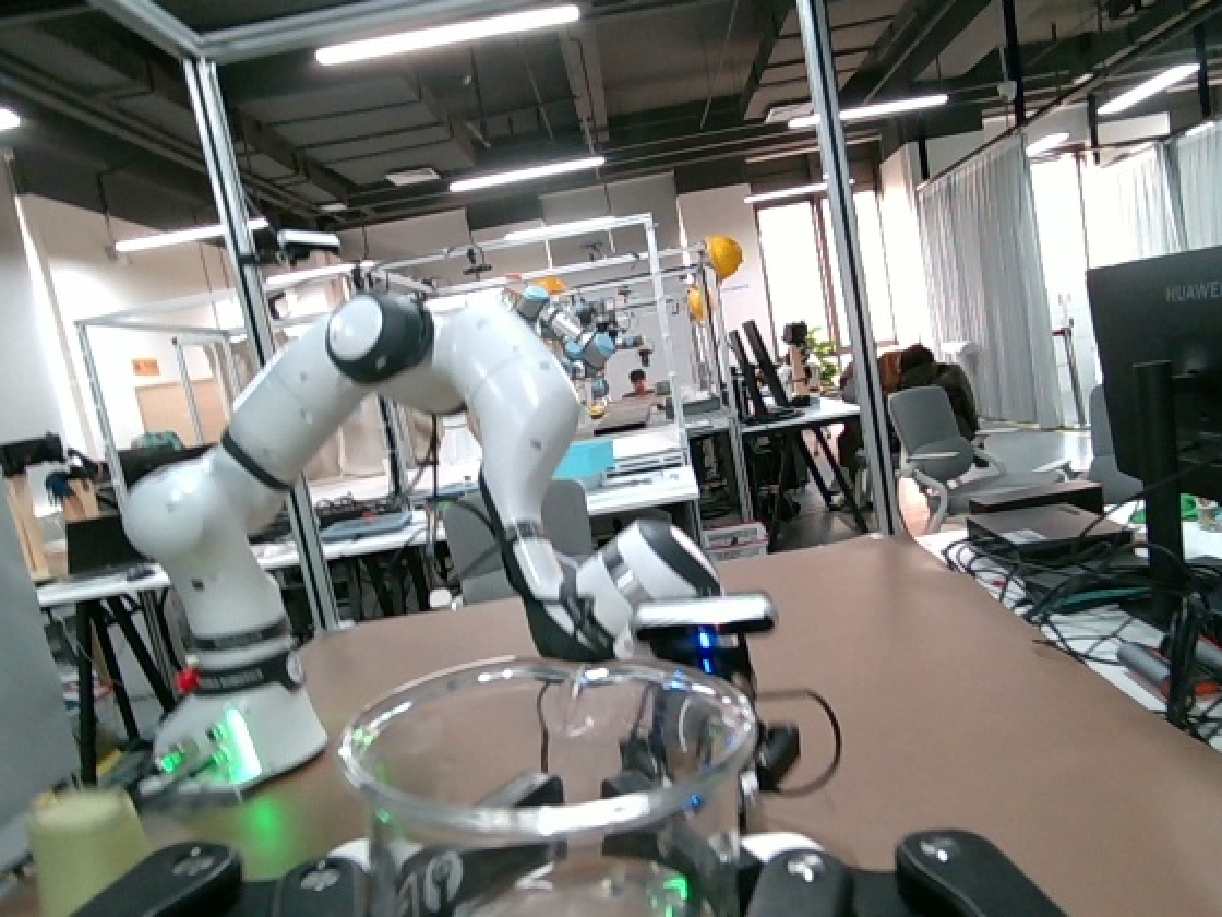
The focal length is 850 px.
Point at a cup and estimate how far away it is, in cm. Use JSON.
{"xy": [555, 846], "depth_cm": 10.1}
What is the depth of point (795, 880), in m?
0.11
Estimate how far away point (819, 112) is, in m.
1.55
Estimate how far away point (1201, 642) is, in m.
0.93
